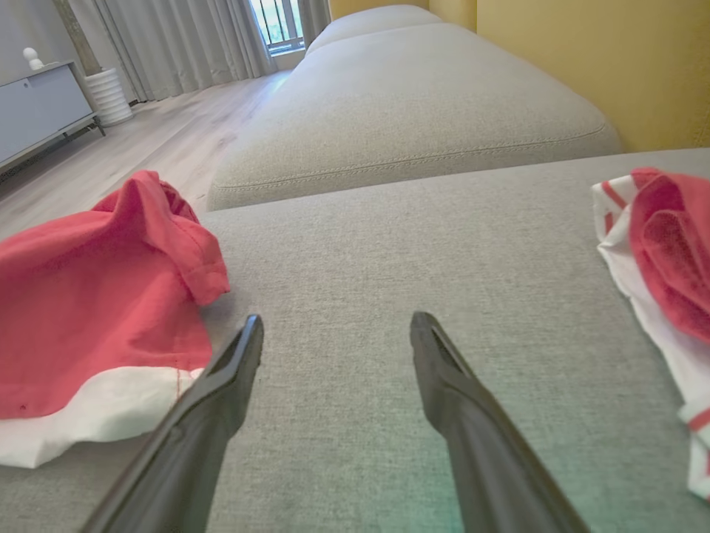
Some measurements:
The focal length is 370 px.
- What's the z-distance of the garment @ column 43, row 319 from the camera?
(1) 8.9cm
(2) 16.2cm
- 2
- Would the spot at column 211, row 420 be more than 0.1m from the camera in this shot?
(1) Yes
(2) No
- 2
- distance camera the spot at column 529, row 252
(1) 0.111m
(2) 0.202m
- 2
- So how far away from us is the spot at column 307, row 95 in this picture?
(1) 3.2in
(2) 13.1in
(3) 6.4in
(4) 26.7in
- 4
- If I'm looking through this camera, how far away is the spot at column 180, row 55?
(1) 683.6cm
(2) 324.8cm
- 2
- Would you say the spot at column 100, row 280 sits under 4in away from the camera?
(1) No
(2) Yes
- 1
